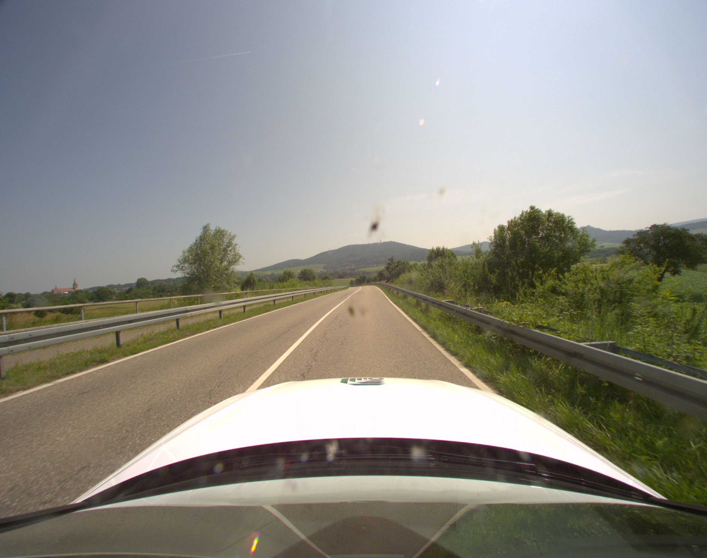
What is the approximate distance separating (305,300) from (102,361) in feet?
49.8

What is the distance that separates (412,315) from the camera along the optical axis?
9419 millimetres

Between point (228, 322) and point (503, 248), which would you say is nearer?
point (228, 322)

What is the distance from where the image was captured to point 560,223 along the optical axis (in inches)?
455

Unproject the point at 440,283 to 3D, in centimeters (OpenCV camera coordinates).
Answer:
(509, 38, 1646)

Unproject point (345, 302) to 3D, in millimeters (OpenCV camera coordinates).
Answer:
(-786, 1568, 16736)

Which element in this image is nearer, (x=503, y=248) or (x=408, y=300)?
(x=503, y=248)

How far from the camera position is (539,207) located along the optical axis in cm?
1197

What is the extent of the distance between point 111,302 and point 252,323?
5994 millimetres

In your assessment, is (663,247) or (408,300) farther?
(663,247)

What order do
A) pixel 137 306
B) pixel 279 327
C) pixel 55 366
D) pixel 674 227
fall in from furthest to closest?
pixel 674 227, pixel 137 306, pixel 279 327, pixel 55 366

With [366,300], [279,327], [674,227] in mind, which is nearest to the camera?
[279,327]

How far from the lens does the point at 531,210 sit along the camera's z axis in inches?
478

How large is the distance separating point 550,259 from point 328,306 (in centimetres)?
1048

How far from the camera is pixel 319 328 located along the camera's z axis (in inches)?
302

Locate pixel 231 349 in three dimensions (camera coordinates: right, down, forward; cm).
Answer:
(-270, 151, 565)

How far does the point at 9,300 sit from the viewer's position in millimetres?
15778

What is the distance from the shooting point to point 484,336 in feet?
17.0

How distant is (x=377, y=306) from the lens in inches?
533

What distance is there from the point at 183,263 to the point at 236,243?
5.16 meters

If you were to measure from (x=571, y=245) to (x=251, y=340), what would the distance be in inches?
491

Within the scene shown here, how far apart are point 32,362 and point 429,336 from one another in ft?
26.6

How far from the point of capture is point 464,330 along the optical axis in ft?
20.7
